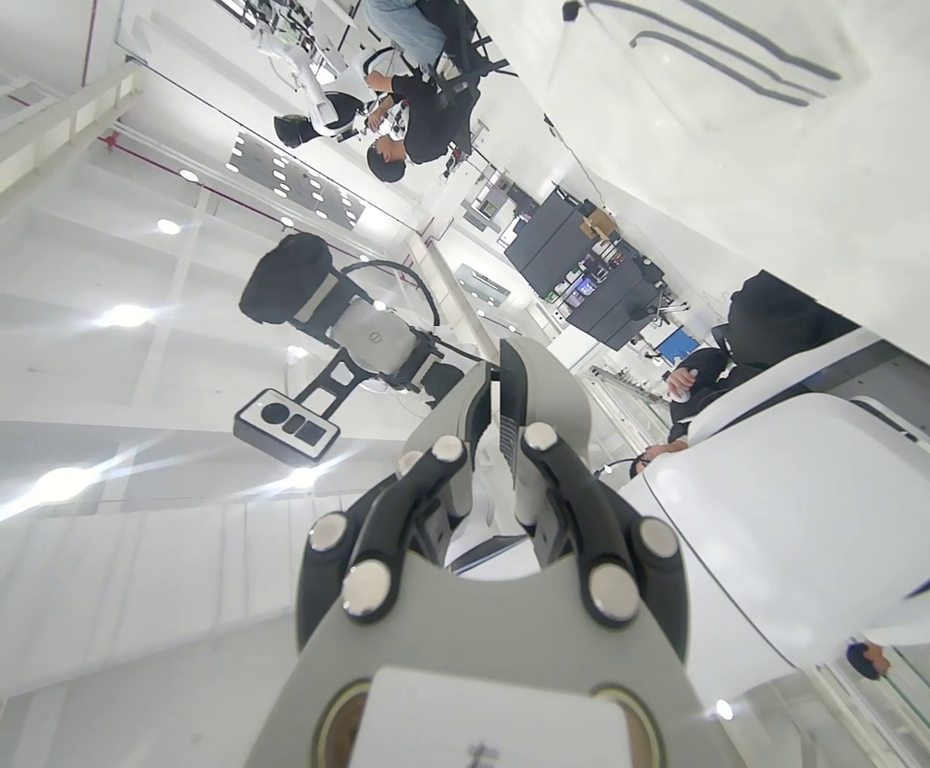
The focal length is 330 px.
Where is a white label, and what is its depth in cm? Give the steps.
Location: (421, 718)
Edge pixels: (363, 717), (624, 717)
Apparent size = 624 − 363 = 261 px
Physical size ≈ 3.5 cm
Distance = focal length × physical size ÷ apparent size = 330 × 3.5 ÷ 261 = 4.4 cm
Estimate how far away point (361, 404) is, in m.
4.35
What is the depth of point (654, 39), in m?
0.16
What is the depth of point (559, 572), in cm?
6.3
